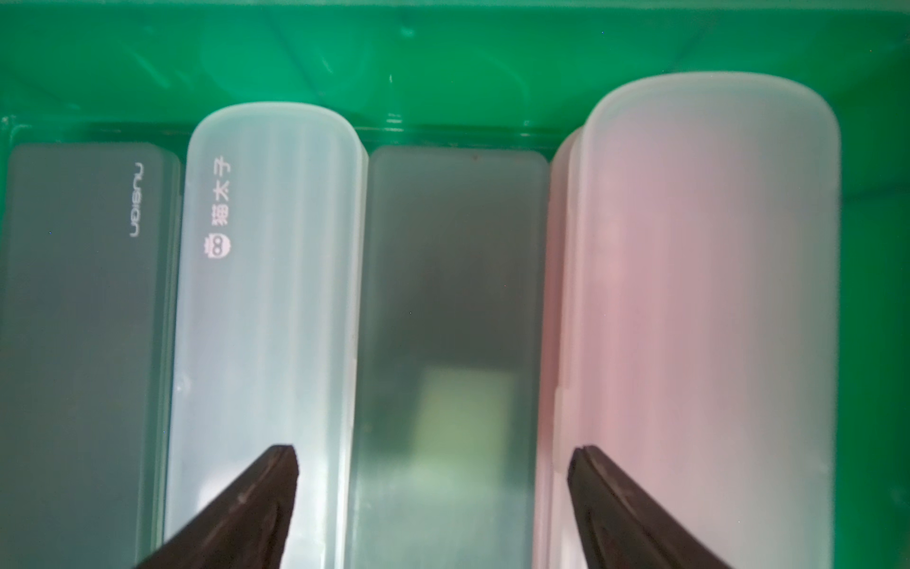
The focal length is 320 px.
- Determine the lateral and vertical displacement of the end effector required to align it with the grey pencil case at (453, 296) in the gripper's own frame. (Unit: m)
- 0.002 m right, 0.031 m up
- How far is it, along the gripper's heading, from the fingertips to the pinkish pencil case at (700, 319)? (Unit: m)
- approximately 0.026 m
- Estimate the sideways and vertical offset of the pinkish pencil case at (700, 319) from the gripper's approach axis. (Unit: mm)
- 82 mm right, 32 mm up
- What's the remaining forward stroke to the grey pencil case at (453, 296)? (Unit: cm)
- approximately 4.2 cm
